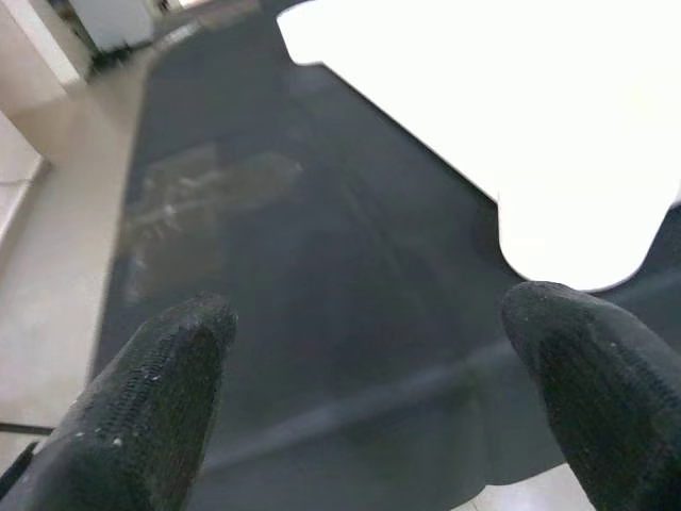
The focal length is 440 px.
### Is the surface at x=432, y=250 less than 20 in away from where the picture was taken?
yes

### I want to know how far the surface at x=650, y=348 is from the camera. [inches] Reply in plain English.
Seen from the camera, the surface at x=650, y=348 lies at a depth of 2.6 in.

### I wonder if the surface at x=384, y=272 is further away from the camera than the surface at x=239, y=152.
no

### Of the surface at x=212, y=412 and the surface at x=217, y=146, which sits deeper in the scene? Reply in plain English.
Of the two, the surface at x=212, y=412 and the surface at x=217, y=146, the farther is the surface at x=217, y=146.

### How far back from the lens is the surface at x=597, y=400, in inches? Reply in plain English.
Relative to the camera, the surface at x=597, y=400 sits at a depth of 2.7 in.

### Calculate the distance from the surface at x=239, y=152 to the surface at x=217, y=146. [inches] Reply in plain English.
The actual distance between the surface at x=239, y=152 and the surface at x=217, y=146 is close to 1.1 in.

